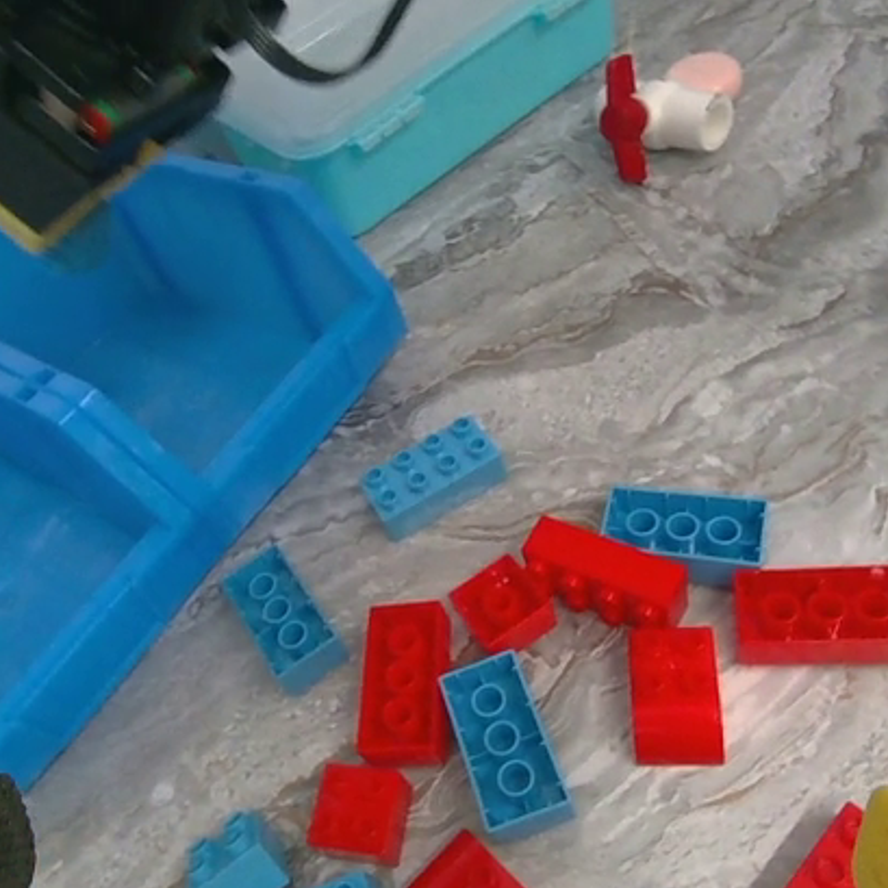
(1) Quick question, how long is one of the legos, in cm? Answer in a sentence.
Solution: The longest measurement of one of the legos is around 6.5 centimeters.
(2) gripper aperture needed for the legos, in cm? Answer in a sentence.
Solution: The breadth of the legos is about 3.2 centimeters.
